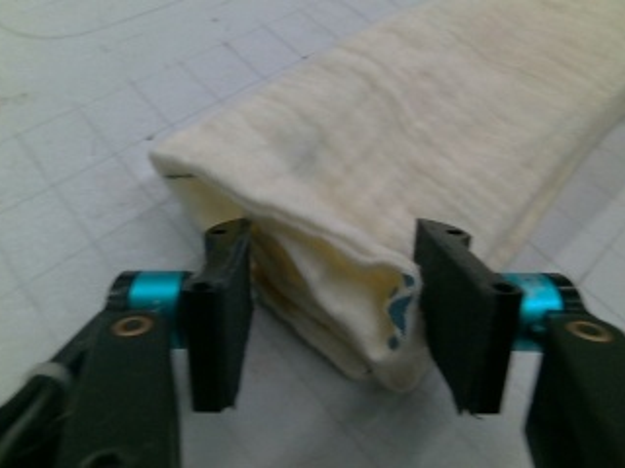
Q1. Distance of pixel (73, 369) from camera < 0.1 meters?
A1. Yes

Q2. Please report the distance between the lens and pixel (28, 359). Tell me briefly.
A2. The camera depth at pixel (28, 359) is 0.096 meters.

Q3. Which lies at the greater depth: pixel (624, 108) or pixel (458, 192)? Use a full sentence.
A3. Checking pixel (624, 108) against pixel (458, 192), the farther from the camera turns out to be pixel (624, 108).

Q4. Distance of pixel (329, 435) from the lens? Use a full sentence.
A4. In this image, the depth of pixel (329, 435) is roughly 0.097 meters.

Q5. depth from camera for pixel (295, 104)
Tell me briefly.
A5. The camera depth at pixel (295, 104) is 0.102 meters.

